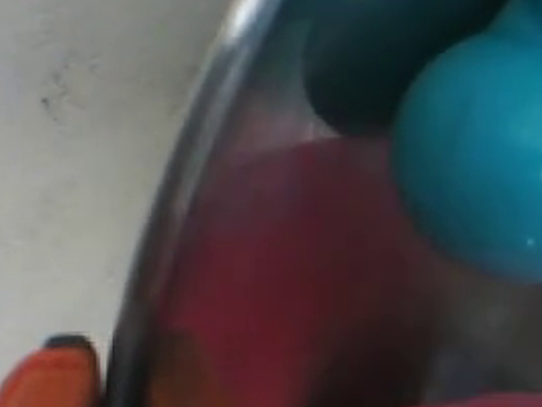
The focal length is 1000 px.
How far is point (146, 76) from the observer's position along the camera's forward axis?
173mm

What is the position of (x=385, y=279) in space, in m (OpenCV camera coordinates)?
(0.016, 0.011, 0.149)

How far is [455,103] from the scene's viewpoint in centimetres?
12.7

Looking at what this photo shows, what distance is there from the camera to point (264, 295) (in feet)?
0.442

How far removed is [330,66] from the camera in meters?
0.128

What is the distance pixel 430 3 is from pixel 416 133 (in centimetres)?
1.7

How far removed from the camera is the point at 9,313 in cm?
17.8

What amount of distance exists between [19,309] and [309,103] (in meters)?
0.078

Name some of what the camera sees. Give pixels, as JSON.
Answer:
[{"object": "plate", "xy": [199, 136]}, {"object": "teal dog-bone", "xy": [528, 154]}]

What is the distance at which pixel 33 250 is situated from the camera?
0.175 metres

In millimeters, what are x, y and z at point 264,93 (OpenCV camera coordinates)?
(-1, -13, 123)

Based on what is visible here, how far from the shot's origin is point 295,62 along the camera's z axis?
124 mm

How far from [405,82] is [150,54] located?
53 mm

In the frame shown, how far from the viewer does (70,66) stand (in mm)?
165

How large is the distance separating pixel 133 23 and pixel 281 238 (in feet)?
0.180

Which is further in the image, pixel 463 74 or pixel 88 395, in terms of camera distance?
pixel 463 74
